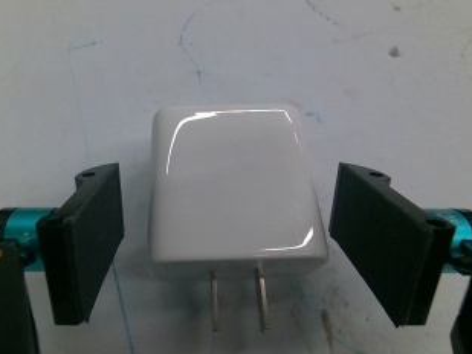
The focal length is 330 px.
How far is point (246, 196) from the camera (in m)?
0.088
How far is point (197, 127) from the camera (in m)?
0.098
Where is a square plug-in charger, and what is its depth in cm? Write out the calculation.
Pixel: (236, 222)
Edges: (150, 218), (320, 218)
Span in pixels = 320 - 150 = 170 px
True span ≈ 4.4 cm
Distance from the camera = focal length · true span / span in pixels = 330 · 4.4 / 170 = 8.5 cm
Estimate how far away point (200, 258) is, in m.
0.082
